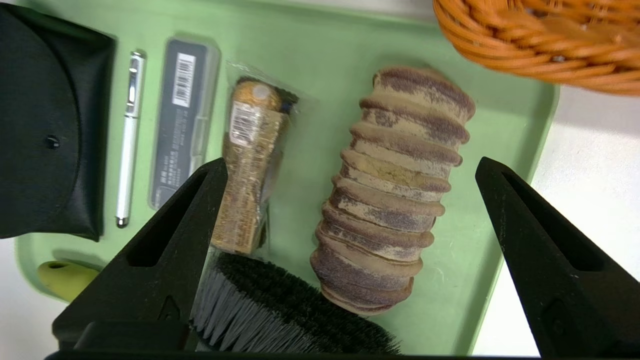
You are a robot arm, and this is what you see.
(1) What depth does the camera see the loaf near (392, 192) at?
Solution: About 18.0 centimetres from the camera.
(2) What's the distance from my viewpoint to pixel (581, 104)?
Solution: That's 19.2 centimetres.
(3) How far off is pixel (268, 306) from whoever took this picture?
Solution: Roughly 20.2 centimetres.
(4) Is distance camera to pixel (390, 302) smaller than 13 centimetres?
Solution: no
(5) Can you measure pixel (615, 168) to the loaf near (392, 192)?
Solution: Close to 13.9 centimetres.
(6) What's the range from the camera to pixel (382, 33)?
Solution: About 20.9 centimetres from the camera.
